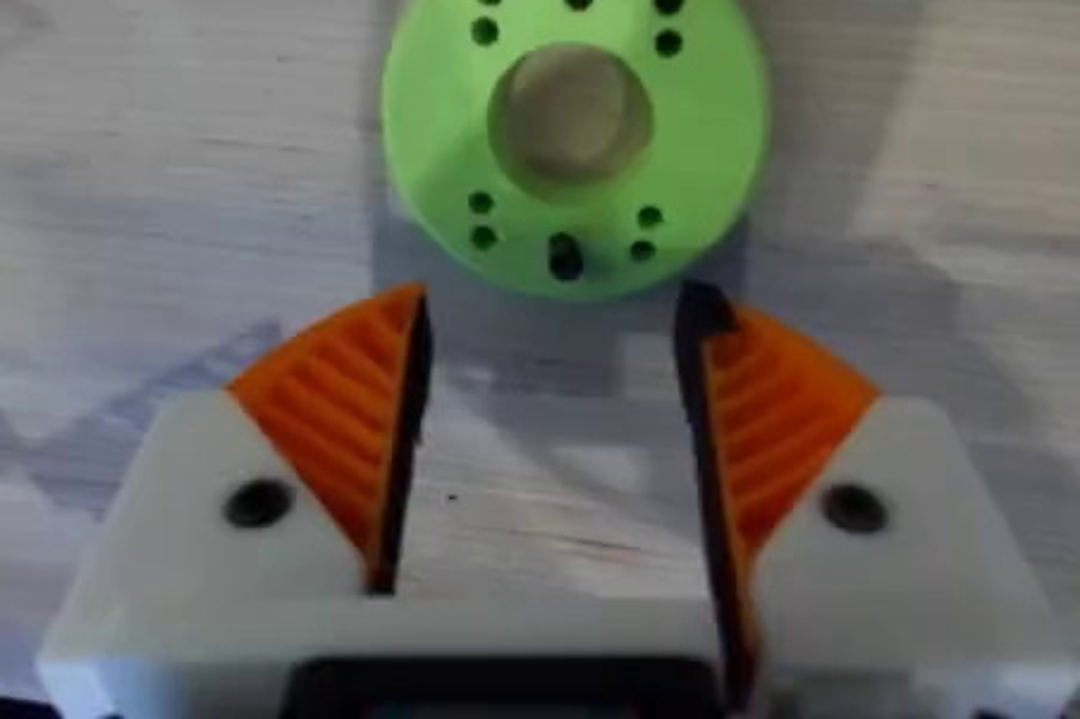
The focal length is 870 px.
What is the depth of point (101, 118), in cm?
23.2
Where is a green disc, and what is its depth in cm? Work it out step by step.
Location: (577, 228)
Edge pixels: (383, 107), (765, 107)
Size in the image = 765 - 383 = 382 px
Real size ≈ 8.6 cm
Distance from the camera = focal length * real size / size in the image = 870 * 8.6 / 382 = 19.6 cm
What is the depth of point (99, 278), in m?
0.251
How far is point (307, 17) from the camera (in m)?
0.215
